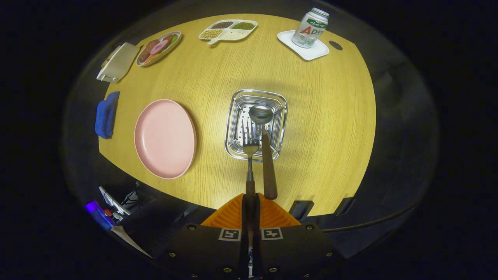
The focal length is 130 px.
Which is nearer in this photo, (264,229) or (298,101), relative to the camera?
(264,229)

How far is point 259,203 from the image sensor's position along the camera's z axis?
11.2cm

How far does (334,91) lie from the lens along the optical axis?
9.43 inches

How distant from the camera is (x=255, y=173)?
0.26m

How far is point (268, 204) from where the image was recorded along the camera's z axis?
0.11 meters

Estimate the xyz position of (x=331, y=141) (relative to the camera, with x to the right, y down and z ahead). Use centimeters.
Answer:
(18.3, -0.2, 24.7)

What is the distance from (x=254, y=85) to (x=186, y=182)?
31.4 cm

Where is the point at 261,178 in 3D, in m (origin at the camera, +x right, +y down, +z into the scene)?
(0.019, 0.089, 0.260)

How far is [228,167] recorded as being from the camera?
264 millimetres

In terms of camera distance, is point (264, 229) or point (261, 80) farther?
point (261, 80)

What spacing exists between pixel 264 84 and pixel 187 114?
0.601 ft

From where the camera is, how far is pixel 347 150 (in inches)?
9.65

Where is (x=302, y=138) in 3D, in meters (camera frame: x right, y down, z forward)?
(0.106, -0.009, 0.251)

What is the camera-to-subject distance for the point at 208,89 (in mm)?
255

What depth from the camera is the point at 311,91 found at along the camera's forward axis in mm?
244

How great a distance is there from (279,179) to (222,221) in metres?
0.20

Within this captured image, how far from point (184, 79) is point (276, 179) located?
36.3cm

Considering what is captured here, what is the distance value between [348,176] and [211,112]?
1.270 ft

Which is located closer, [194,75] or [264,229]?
[264,229]

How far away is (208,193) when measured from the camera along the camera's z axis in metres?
0.27
